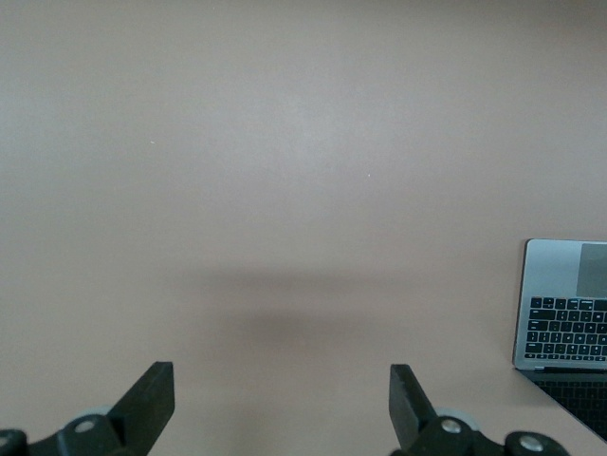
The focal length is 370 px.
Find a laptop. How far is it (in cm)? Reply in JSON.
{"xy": [561, 325], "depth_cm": 57.5}
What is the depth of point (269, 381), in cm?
59.0
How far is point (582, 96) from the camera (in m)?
0.542
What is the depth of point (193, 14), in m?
0.529
